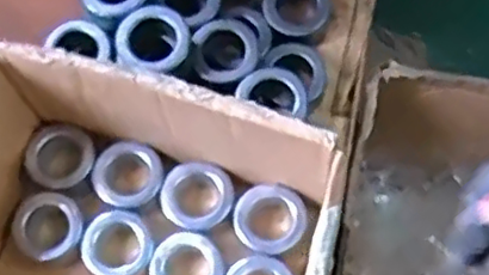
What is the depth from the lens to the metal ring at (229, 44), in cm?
69.3
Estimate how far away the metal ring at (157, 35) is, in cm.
65.6
